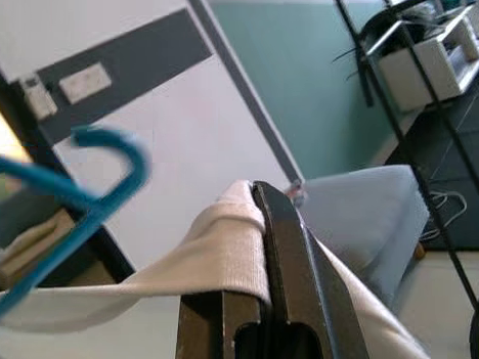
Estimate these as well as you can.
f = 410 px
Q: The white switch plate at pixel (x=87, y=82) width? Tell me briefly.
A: 0.07 m or so.
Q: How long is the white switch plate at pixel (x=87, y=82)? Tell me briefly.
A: About 0.14 m.
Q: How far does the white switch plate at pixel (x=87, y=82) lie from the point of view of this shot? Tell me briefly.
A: The white switch plate at pixel (x=87, y=82) sits about 1.22 m away.
